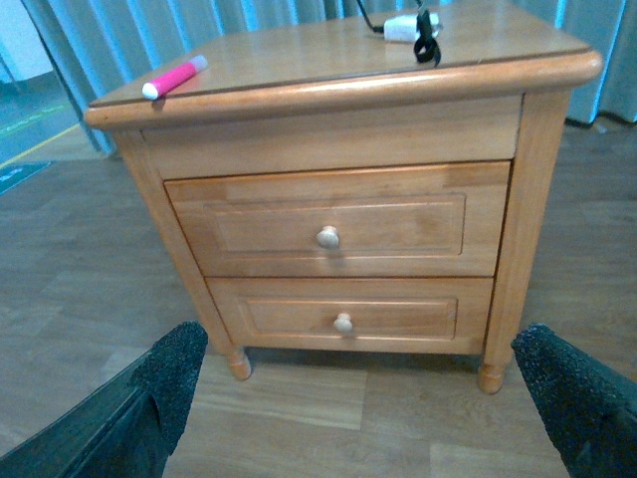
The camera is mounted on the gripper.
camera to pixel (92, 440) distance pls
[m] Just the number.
0.061
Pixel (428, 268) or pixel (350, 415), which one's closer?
pixel (428, 268)
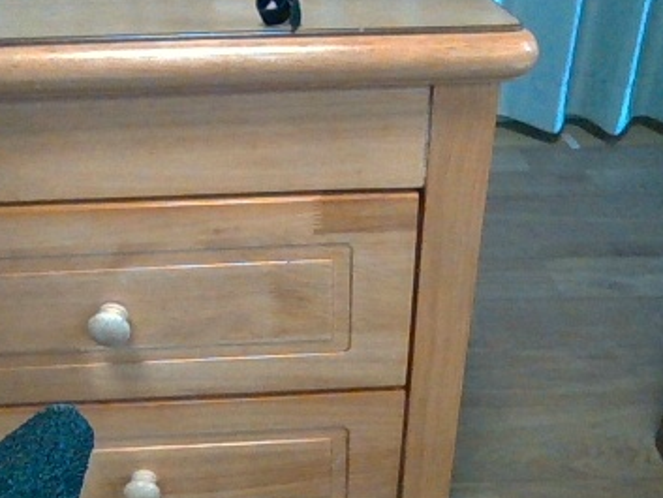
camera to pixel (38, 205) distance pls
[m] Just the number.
0.431
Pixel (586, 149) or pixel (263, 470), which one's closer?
pixel (263, 470)
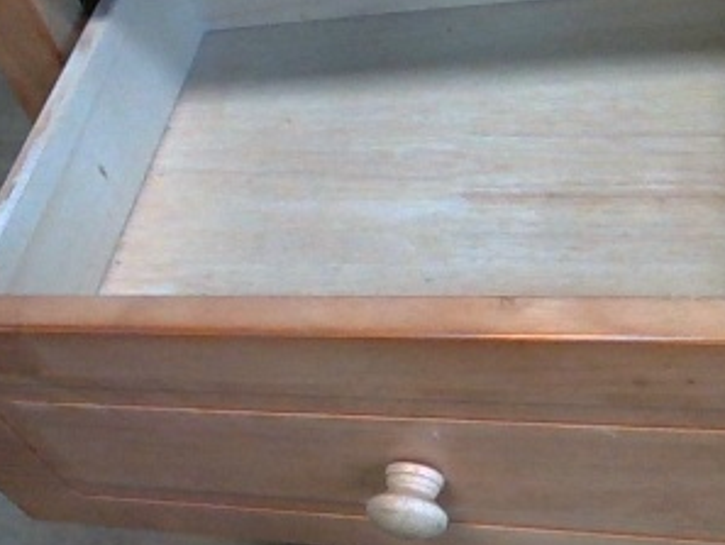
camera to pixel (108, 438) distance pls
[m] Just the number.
0.335
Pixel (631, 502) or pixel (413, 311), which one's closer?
pixel (413, 311)
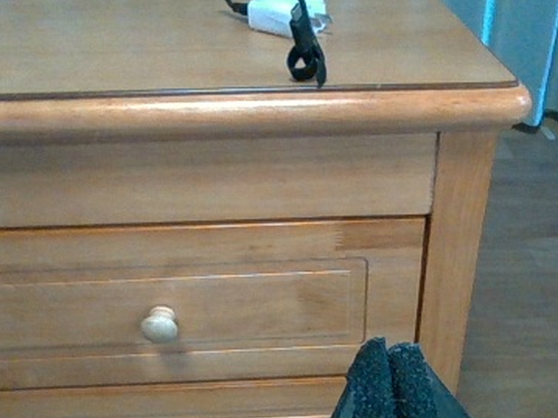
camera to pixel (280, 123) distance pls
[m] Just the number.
0.374
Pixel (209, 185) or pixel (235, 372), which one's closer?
pixel (209, 185)
